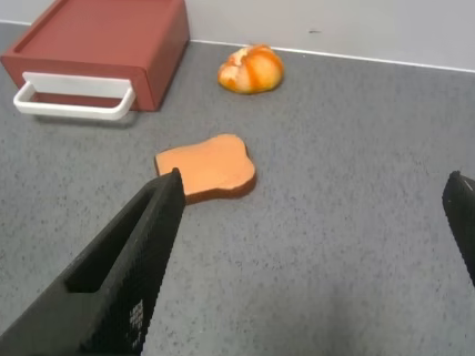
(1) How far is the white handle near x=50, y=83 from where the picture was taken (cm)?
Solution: 49.7 cm
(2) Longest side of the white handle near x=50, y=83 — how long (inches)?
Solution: 6.1 in
